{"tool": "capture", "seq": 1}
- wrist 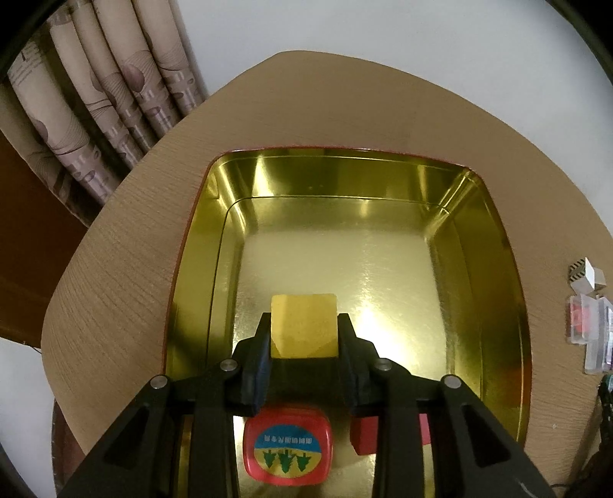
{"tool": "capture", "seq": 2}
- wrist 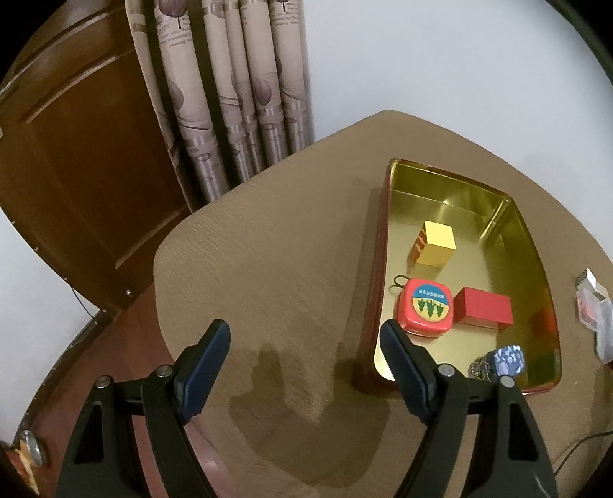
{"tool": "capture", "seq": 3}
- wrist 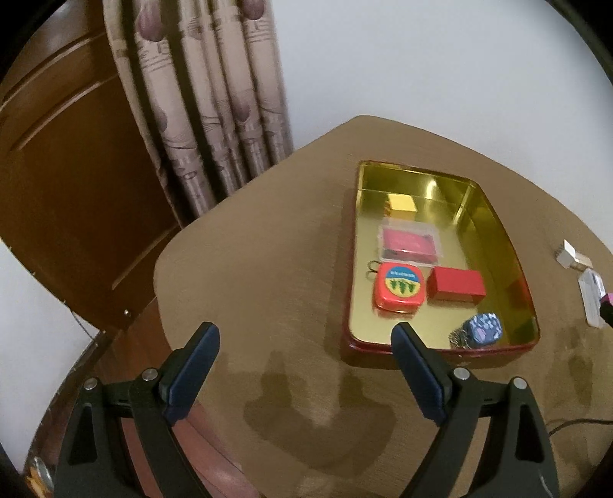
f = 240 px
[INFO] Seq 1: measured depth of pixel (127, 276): 5.8 inches
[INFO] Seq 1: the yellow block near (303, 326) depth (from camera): 4.0 inches
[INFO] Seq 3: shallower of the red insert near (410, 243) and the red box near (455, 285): the red box
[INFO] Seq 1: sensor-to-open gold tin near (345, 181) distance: 5.8 inches
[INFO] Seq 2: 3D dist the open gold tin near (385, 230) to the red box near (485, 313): 4.6 inches
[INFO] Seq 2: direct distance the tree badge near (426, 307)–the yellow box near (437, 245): 2.4 inches
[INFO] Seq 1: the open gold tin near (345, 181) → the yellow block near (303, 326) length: 3.8 inches
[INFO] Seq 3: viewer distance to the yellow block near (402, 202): 9.9 inches
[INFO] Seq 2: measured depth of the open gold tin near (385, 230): 6.9 inches
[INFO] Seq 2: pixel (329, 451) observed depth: 5.0 inches
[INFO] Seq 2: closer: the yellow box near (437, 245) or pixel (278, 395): pixel (278, 395)
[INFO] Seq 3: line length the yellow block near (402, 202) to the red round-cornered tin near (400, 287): 4.3 inches
